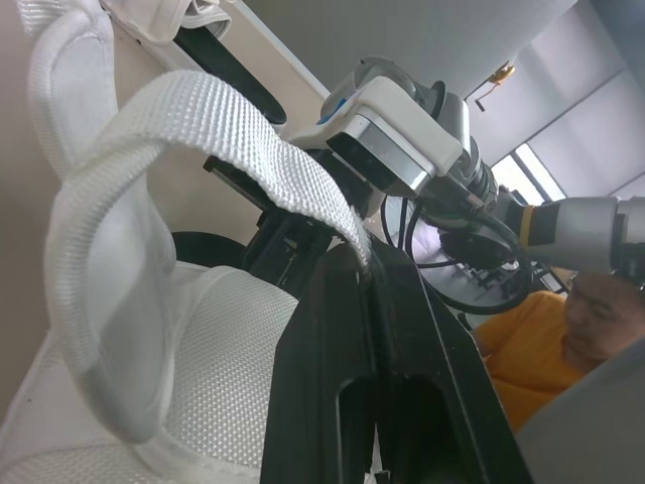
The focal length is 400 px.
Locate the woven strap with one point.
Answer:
[251, 131]

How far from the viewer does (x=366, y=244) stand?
0.08 meters

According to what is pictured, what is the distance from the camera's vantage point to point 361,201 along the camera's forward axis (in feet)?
0.69

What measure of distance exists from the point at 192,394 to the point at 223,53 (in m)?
0.38

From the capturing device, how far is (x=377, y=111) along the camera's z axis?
6.15 inches

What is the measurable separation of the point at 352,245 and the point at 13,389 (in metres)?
0.13

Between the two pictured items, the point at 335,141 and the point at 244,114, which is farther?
the point at 335,141

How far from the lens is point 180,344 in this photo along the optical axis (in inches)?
4.62

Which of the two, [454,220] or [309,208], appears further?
[454,220]

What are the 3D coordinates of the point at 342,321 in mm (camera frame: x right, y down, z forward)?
(3, 13, 63)

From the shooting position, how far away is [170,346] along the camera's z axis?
0.370ft

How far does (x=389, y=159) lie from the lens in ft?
0.53

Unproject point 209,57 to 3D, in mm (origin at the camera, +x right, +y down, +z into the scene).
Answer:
(-106, -164, 359)

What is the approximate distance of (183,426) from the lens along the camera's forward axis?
0.10m

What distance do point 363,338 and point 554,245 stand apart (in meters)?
0.31

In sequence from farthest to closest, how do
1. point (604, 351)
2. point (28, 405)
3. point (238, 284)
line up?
point (604, 351), point (238, 284), point (28, 405)

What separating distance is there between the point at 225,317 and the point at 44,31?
9.2 centimetres

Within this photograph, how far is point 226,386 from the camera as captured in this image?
4.38 inches
